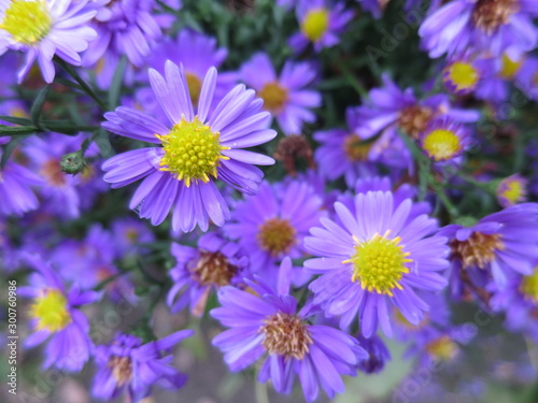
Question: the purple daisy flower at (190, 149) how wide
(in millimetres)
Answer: 28 millimetres

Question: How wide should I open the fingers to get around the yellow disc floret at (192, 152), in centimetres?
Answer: 1.1 centimetres

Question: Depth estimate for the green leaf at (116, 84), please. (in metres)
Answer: 0.120 metres

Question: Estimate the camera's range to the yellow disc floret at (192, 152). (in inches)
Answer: 4.0 inches

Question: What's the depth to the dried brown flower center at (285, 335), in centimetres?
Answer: 10.8 centimetres

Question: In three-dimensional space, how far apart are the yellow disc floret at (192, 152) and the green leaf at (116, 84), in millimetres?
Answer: 28 millimetres

